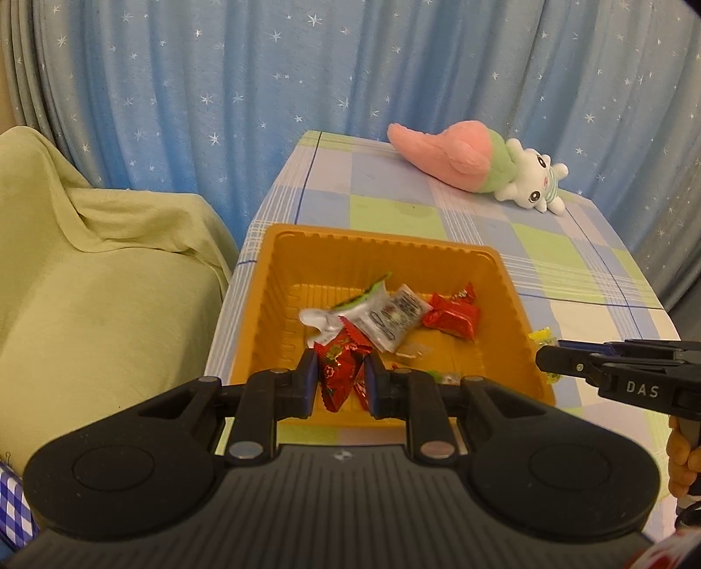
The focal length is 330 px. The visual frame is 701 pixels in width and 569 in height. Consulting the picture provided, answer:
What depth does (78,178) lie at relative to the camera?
770 millimetres

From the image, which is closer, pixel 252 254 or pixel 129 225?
pixel 252 254

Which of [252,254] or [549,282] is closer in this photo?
[252,254]

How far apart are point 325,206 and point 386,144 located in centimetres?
31.7

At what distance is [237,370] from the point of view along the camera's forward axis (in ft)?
0.738

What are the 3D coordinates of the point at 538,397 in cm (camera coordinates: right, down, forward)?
(17.9, 11.0, 24.5)

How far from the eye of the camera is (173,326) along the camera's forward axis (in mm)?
693

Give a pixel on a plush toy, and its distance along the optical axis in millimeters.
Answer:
(478,164), 503 millimeters

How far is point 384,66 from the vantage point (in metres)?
0.628

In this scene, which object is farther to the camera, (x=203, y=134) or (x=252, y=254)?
(x=203, y=134)

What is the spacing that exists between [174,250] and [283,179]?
0.502 m

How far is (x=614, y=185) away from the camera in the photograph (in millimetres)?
774

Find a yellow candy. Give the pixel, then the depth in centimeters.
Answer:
(542,336), 27.4 centimeters

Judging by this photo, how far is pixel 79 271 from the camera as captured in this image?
2.433 feet

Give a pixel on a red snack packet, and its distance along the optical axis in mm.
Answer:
(338, 377), 145 mm

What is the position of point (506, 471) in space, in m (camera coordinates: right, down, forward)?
(0.032, 0.038, 0.049)

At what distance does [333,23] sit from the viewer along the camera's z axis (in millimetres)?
554

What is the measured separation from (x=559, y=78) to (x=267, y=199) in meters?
0.790

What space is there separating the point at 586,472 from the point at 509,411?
35 millimetres

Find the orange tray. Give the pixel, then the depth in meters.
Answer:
(281, 289), 0.340 meters

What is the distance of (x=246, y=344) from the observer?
0.795 ft
